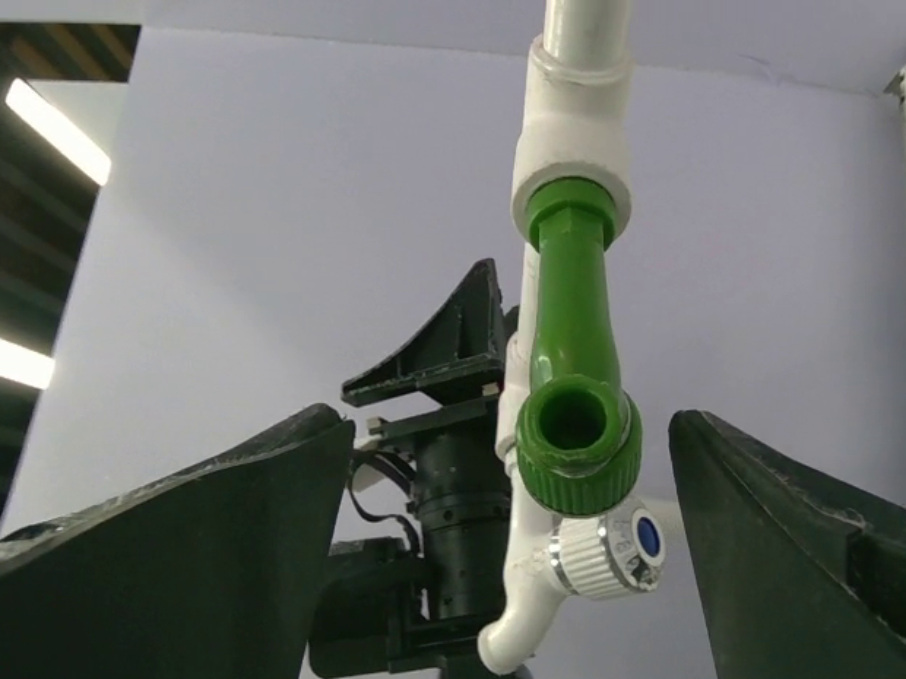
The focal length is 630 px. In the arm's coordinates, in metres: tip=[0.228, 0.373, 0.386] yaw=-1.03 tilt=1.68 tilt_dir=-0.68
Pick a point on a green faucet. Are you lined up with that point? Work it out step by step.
Green faucet: at (570, 365)
Where the gripper would land, going straight down: (591, 434)
Offset right in the picture: about 0.015 m (measured in the arm's xy plane; from this camera angle, the point appears left of the landing spot)
Offset up in the picture: about -0.006 m (measured in the arm's xy plane; from this camera angle, the point appears above the landing spot)
Picture right, in the arm's axes = (cos(yaw), sin(yaw)) = (cos(-1.03), sin(-1.03)) = (0.515, -0.857)
Picture up, in the arm's axes = (-sin(yaw), cos(yaw)) = (0.857, 0.515)
Move = offset right * picture right + offset up * picture up = 0.015 * (0.515, -0.857) + (-0.006) * (0.857, 0.515) = (0.003, -0.016) m
New position = tip + move = (0.228, 0.373) + (0.003, -0.016) = (0.231, 0.357) m
Length of the move = sqrt(0.003^2 + (-0.016)^2) = 0.016 m
Lined up (within 0.02 m)? 0.016 < 0.02, so yes
